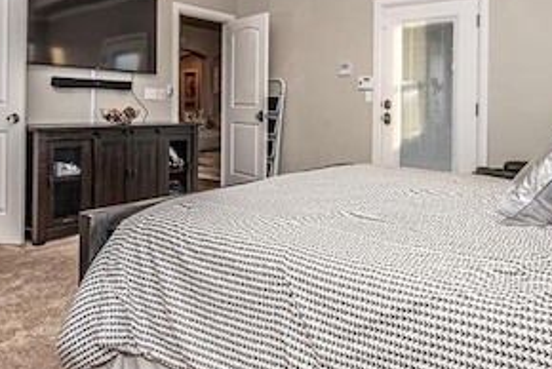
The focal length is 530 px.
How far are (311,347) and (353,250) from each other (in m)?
0.26

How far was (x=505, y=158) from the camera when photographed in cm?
433

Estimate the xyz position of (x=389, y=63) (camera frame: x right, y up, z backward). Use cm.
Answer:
(106, 115, -482)

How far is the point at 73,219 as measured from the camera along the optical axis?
405 centimetres

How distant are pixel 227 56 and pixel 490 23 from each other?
2.76m

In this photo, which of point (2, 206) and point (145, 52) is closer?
point (2, 206)

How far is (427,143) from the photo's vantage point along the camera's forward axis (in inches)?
187

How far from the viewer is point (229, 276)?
4.95 ft

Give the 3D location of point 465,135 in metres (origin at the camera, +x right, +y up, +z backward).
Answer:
(1.62, 0.44, -4.51)

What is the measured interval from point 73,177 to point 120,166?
40 centimetres

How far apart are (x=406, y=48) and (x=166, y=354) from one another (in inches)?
152

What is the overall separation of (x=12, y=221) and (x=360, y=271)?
3.29 meters

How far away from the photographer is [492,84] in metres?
4.30

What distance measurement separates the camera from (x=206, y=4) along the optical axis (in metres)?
5.37

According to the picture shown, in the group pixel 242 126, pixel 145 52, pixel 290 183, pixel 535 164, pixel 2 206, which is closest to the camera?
pixel 535 164

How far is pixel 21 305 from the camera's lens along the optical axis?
2.74 m

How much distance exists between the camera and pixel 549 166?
1822 mm

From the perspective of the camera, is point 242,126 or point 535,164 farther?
point 242,126

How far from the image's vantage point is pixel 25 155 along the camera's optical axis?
12.7ft

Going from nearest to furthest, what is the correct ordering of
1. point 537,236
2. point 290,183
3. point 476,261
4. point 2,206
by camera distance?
point 476,261 → point 537,236 → point 290,183 → point 2,206

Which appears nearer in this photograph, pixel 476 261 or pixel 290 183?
pixel 476 261

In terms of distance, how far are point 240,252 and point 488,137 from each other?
346 centimetres

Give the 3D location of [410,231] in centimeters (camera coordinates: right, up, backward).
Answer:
(41, -13, -164)
